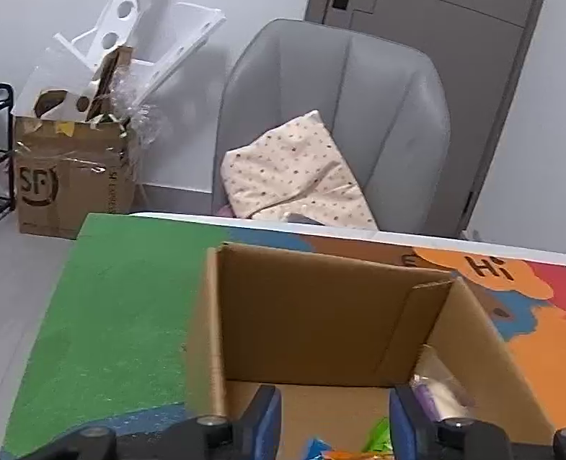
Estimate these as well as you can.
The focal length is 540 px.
Operator: How far is the surface at (314, 166) from me, looking through this camera in inches? Digits only.
Robot: 42.3
Operator: What's the depth of the surface at (460, 250) in this frame in inches? Digits only.
Robot: 23.8
Operator: Is it the case that the surface at (267, 39) is closer to the camera than the surface at (527, 350)? Yes or no?
Robot: no
Operator: Is the surface at (465, 326) more in the foreground than the surface at (193, 114)? Yes or no?
Robot: yes
Operator: How much distance separates the camera from the surface at (202, 19) in inches? Digits only.
Robot: 66.1
